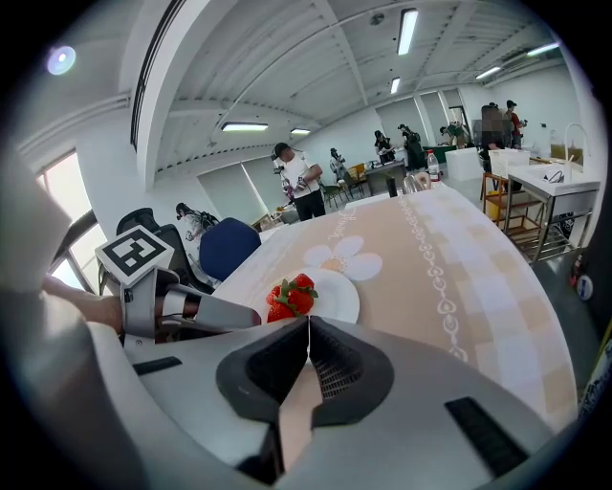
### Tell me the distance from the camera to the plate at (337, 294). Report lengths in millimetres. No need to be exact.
about 185 mm

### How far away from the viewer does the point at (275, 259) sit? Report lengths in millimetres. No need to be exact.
about 371 mm

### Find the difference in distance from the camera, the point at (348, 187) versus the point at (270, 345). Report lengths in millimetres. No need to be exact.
about 3645 mm

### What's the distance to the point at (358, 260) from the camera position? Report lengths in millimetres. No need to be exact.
about 226 mm

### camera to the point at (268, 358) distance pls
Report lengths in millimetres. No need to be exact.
about 62 mm

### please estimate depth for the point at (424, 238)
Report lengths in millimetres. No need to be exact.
about 189 mm

